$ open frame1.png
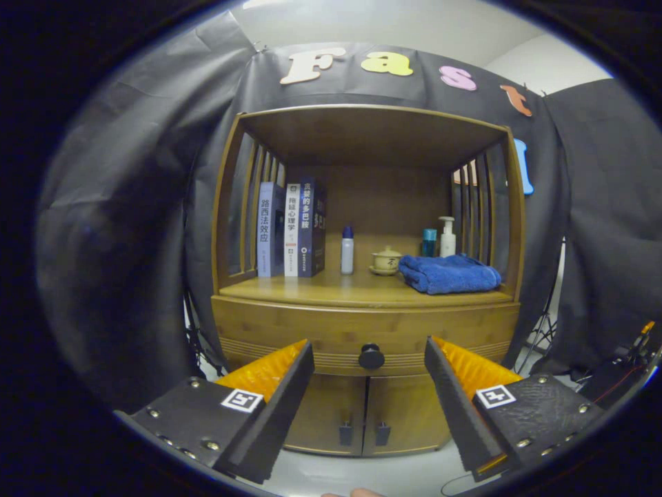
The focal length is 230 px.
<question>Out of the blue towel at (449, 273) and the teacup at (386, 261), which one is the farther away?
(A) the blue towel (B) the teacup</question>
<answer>B</answer>
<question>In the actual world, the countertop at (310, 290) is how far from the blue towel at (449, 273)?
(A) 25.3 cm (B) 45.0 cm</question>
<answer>A</answer>
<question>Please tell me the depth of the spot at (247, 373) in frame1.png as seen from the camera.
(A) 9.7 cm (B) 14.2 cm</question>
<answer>A</answer>
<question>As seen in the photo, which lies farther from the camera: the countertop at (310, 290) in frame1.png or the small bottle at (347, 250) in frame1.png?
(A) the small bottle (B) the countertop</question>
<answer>A</answer>
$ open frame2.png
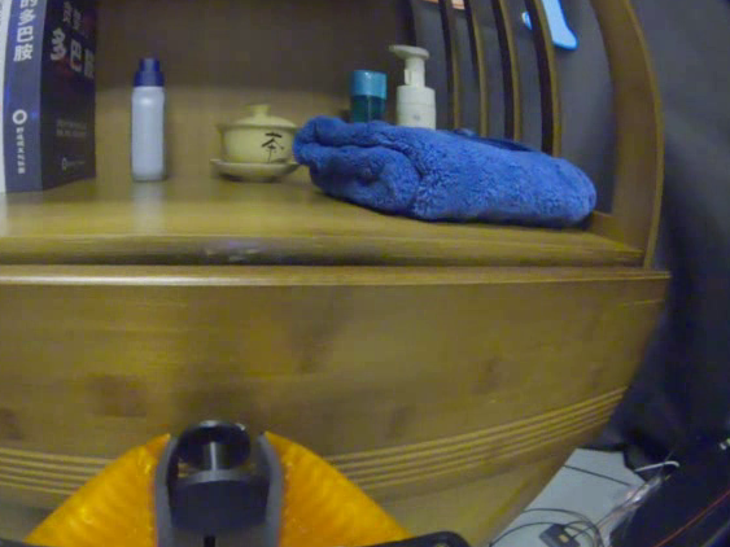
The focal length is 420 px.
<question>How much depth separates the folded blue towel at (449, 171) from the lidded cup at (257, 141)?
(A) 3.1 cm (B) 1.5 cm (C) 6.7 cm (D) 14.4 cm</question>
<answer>D</answer>
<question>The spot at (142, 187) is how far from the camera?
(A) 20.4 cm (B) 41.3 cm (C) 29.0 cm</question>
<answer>C</answer>
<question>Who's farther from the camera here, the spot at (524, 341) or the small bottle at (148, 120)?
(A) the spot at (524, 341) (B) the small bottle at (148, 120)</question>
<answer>B</answer>
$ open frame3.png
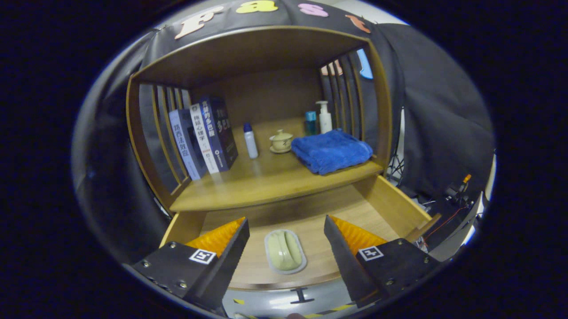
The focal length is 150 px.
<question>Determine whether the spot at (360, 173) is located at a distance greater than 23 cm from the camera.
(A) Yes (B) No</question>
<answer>A</answer>
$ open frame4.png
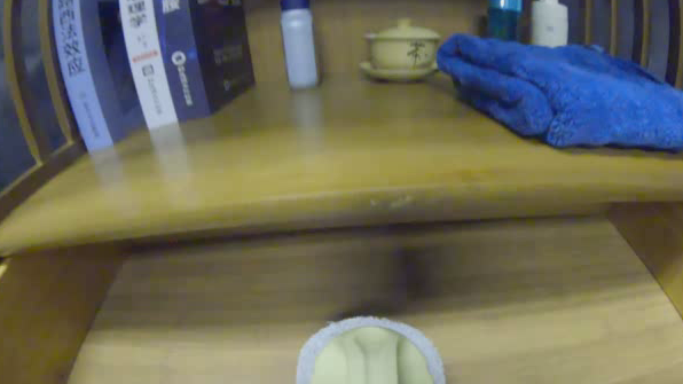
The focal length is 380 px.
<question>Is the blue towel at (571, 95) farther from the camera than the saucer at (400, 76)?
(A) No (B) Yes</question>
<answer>A</answer>
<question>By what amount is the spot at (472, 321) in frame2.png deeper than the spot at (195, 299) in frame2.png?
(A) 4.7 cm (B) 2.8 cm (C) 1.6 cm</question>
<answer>A</answer>
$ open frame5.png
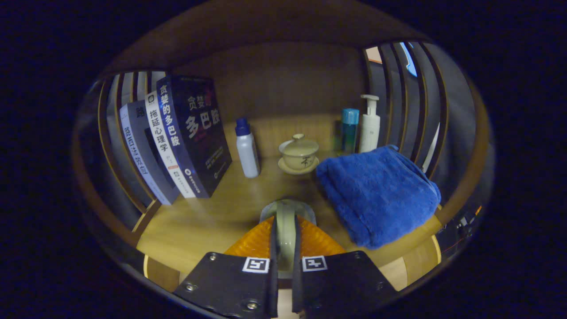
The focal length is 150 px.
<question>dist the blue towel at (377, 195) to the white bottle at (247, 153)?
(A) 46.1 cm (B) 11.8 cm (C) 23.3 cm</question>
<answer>C</answer>
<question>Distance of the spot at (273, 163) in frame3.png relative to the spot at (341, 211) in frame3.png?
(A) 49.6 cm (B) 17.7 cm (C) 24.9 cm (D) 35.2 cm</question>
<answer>C</answer>
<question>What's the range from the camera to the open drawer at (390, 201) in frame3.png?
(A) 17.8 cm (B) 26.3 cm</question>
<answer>B</answer>
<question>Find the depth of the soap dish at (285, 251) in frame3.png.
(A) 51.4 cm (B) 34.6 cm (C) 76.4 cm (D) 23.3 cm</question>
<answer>D</answer>
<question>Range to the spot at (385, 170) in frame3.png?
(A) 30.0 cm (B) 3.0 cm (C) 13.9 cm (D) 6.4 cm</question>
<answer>A</answer>
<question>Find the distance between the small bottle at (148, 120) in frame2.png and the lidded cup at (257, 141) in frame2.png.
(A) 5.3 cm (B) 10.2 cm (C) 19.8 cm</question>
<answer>B</answer>
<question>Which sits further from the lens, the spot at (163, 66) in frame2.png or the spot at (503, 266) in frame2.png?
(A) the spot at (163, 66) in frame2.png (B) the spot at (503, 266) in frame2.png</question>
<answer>A</answer>
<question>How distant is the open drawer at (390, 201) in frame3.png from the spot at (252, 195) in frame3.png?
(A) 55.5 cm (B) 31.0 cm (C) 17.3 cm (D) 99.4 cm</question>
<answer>B</answer>
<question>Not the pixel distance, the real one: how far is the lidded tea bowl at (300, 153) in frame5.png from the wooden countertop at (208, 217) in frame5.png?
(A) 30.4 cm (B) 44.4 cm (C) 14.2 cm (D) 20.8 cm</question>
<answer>D</answer>
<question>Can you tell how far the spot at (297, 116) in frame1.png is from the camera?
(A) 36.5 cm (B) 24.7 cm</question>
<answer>A</answer>
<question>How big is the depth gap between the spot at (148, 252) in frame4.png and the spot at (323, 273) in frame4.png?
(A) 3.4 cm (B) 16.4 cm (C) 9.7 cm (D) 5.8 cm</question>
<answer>D</answer>
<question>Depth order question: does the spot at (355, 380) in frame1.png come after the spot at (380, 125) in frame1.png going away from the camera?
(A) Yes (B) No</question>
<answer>B</answer>
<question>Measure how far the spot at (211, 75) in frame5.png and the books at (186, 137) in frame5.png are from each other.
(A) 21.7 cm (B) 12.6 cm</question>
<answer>A</answer>
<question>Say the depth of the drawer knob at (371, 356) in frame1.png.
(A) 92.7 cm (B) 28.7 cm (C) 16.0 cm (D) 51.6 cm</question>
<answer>B</answer>
